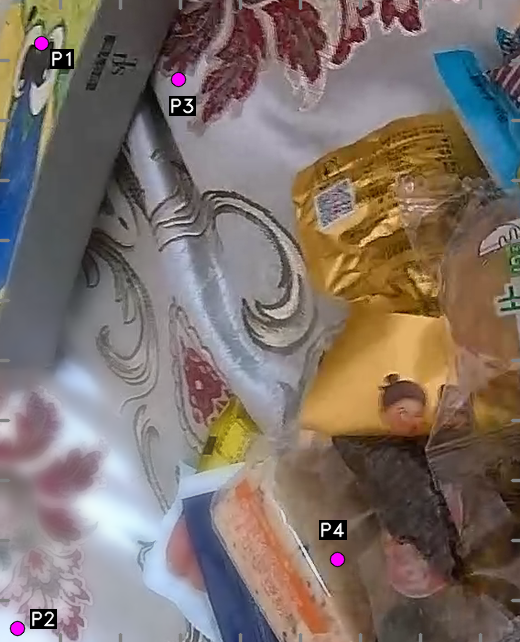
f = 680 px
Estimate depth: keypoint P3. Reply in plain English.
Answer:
I'd estimate 10.4 inches.
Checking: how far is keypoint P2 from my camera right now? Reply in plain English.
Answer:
13.8 inches.
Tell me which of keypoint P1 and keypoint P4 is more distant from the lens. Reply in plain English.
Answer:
Looks like keypoint P1.
